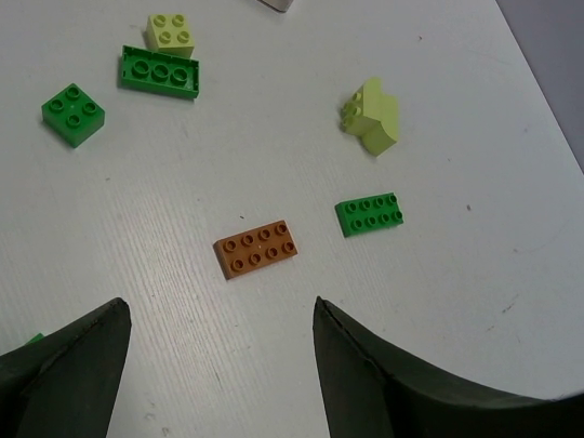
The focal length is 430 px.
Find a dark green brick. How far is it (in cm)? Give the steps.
Position in the image: (73, 115)
Endpoints: (56, 131), (89, 98)
Apparent size = √((89 - 56)² + (131 - 98)²) = 47 px
Physical size ≈ 3.4 cm
Distance from the camera = focal length · physical size / apparent size = 430 · 3.4 / 47 = 31.1 cm
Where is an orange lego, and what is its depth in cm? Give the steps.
Position in the image: (246, 251)
Endpoints: (248, 230), (261, 266)
Apparent size = √((261 - 248)² + (266 - 230)²) = 38 px
Physical size ≈ 3.0 cm
Distance from the camera = focal length · physical size / apparent size = 430 · 3.0 / 38 = 33.9 cm
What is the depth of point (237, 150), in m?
0.368
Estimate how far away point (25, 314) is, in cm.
28.3
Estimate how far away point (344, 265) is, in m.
0.378
